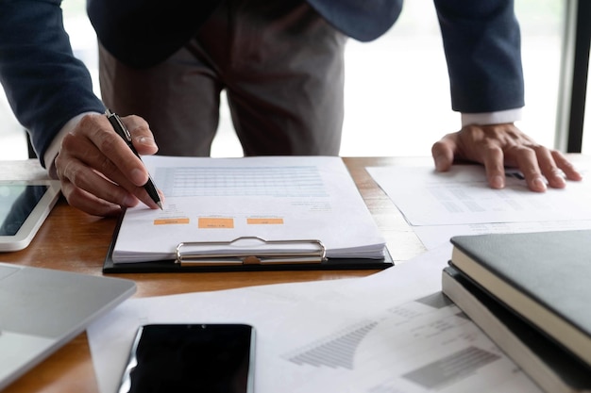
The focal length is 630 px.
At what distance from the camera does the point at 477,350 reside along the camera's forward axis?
1.64ft

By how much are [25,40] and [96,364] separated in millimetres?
717

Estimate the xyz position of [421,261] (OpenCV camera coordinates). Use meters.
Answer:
(0.14, 0.07, 0.68)

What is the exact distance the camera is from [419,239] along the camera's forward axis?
0.75m

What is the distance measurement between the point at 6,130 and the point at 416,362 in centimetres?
262

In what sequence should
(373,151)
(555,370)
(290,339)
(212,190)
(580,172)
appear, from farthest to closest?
(373,151) > (580,172) > (212,190) > (290,339) > (555,370)

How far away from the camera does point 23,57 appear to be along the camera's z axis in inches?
39.9

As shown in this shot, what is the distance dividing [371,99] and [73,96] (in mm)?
2097

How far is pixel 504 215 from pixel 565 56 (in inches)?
78.4

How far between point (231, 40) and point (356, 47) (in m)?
1.59

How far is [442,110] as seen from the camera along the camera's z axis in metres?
2.96

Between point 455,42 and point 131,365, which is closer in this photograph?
point 131,365

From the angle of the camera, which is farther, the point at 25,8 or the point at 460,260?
the point at 25,8

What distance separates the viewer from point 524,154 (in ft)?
3.25

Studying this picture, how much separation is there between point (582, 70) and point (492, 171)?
68.9 inches

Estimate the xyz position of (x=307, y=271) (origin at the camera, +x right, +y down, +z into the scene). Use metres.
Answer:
(0.01, 0.08, 0.66)

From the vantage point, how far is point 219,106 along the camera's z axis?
142cm

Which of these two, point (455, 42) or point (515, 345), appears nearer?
point (515, 345)

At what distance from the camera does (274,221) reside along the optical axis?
2.45 ft

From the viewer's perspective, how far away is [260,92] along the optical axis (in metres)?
1.37

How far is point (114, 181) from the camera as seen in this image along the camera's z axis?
81cm

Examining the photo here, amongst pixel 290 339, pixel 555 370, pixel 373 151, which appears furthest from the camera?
pixel 373 151

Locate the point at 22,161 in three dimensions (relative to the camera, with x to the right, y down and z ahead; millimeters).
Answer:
(-481, -62, 1105)
